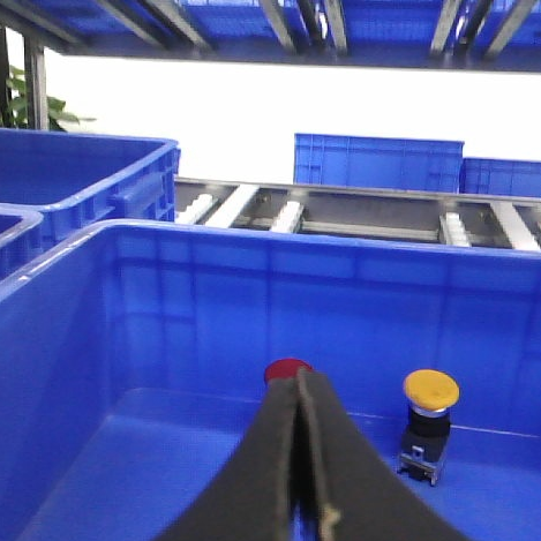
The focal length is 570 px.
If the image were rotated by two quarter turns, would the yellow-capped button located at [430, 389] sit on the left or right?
Left
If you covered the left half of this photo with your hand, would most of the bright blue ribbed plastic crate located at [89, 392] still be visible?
No
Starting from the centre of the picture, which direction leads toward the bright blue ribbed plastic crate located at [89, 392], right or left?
Left
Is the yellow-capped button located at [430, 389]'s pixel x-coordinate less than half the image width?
No
